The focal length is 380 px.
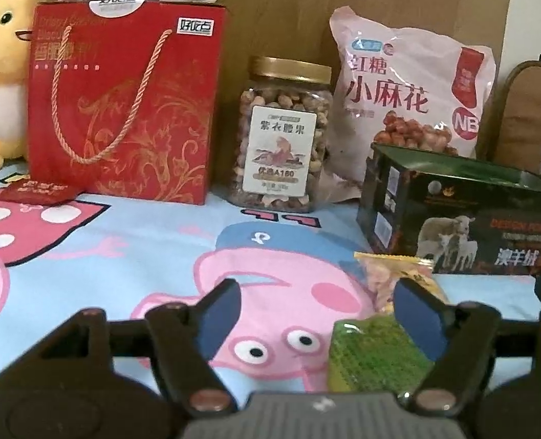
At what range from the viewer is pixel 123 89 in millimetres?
330

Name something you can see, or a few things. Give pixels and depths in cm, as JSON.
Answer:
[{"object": "pink snack bag", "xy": [411, 102], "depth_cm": 39.9}, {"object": "green packet", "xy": [375, 355], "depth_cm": 17.4}, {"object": "nut jar", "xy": [283, 137], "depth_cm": 36.4}, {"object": "small yellow snack packet", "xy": [383, 276], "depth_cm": 24.7}, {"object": "open dark tin box", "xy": [467, 224], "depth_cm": 27.7}, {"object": "red gift bag", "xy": [124, 102], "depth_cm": 33.6}]

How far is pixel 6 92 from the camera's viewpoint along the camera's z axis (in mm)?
335

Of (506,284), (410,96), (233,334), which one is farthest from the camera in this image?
(410,96)

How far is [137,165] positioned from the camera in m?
0.364

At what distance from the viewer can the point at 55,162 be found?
1.160ft

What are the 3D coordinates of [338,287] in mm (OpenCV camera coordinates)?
(47, 48, 263)

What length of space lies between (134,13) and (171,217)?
195 mm

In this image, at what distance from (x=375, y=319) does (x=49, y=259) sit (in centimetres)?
22.2

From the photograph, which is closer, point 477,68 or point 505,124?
point 477,68

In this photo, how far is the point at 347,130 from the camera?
42.0 centimetres

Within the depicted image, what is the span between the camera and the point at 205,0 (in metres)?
0.316

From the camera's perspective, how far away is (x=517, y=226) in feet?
0.911

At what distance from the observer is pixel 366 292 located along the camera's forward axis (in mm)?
261

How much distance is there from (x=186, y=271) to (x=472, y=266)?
232 mm

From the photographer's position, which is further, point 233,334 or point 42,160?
point 42,160

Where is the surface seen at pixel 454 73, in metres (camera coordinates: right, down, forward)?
(0.230, -0.186, 0.418)

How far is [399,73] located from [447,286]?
9.98 inches
